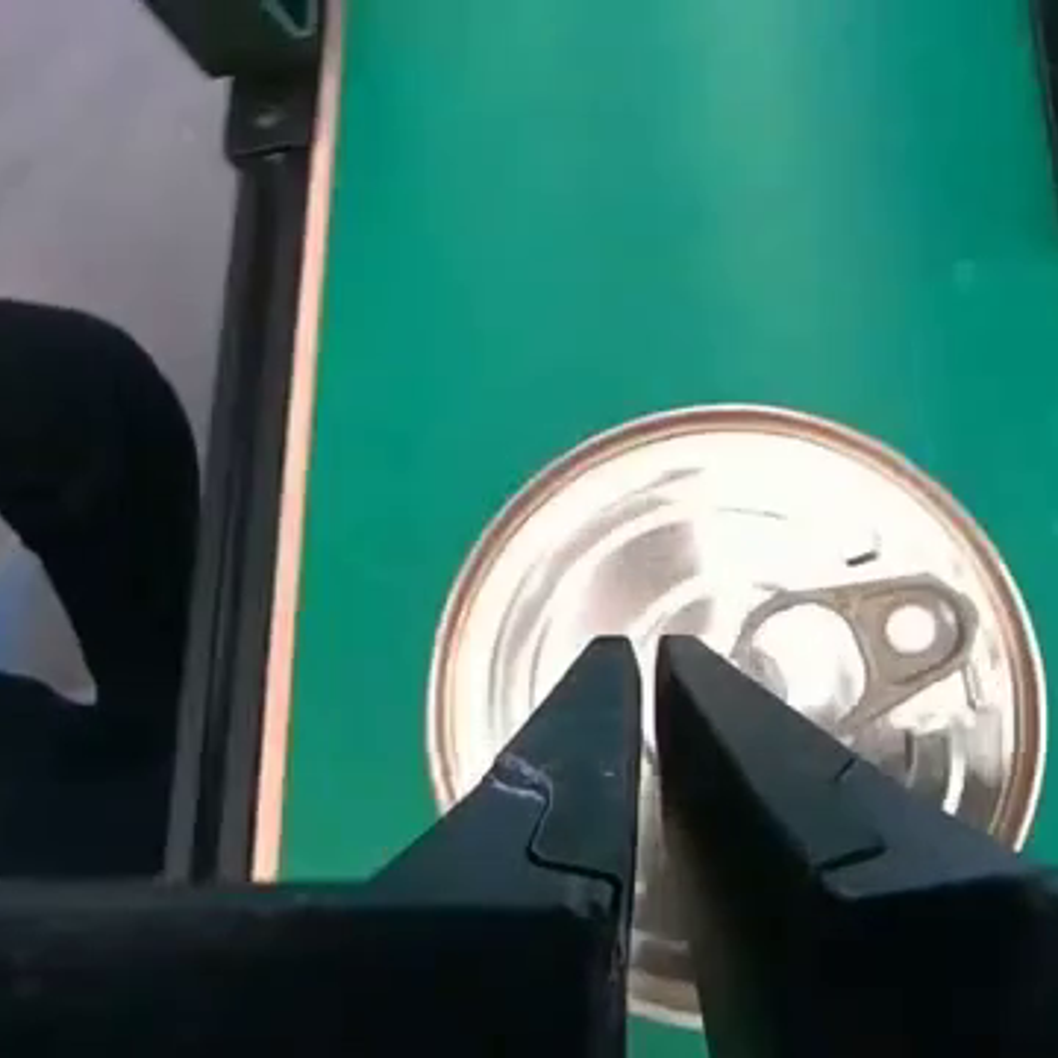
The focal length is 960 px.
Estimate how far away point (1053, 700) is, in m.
0.17
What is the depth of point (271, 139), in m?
0.24
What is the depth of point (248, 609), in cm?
21.3
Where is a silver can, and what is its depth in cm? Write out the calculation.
Location: (736, 527)
Edge pixels: (451, 599), (1032, 635)
Span in the image = sqrt((1032 - 451)^2 + (635 - 599)^2) = 582 px
Real span ≈ 7.7 cm
Depth = focal length * real span / span in the image = 960 * 7.7 / 582 = 12.7 cm
